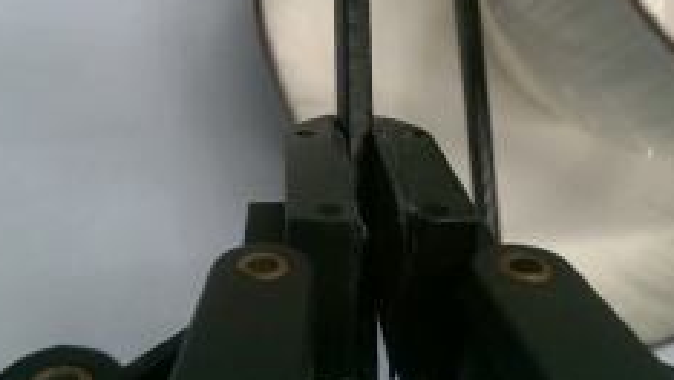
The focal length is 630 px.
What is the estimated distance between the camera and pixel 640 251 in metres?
0.198

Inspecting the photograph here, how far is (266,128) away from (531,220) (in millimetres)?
85

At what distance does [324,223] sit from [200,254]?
8.4 centimetres

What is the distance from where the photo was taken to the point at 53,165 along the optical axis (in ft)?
0.478

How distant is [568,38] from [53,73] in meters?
0.124

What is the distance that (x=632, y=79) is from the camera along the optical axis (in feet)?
0.461

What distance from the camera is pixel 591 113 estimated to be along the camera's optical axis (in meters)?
0.159

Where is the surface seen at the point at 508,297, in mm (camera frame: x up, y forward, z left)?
(-12, 71, -19)

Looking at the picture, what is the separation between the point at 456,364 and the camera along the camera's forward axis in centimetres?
8.5

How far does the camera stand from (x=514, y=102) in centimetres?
20.2

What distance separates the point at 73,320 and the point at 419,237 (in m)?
0.096

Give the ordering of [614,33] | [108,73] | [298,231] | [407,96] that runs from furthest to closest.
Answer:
[407,96] → [108,73] → [614,33] → [298,231]

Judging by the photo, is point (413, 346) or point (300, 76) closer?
point (413, 346)

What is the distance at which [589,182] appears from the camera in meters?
0.206

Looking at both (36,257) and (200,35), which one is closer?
(36,257)

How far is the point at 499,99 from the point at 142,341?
128 mm

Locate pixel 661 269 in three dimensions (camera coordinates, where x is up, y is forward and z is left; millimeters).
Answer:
(-23, 192, -95)

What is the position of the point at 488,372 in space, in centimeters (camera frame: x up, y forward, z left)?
(-2.1, 7.6, -1.8)

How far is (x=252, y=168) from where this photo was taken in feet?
0.544

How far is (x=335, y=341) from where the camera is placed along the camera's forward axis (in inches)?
3.24

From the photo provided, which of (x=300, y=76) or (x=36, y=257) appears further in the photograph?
(x=300, y=76)

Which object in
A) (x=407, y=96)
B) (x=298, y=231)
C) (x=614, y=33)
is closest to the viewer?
(x=298, y=231)

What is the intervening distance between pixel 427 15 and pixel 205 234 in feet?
0.320
